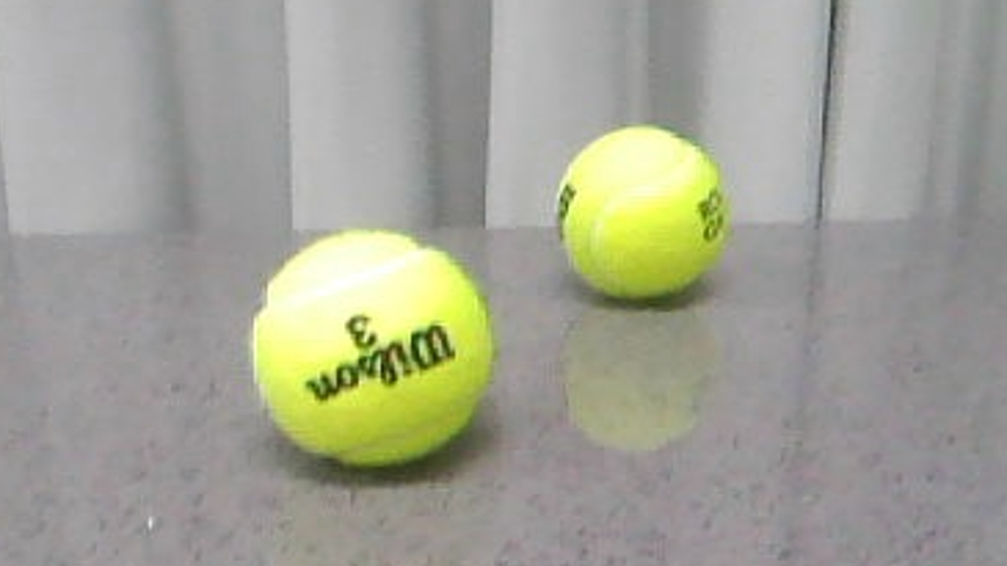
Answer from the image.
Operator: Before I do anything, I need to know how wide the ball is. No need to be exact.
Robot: 7 centimeters.
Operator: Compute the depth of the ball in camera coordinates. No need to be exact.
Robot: 37 centimeters.
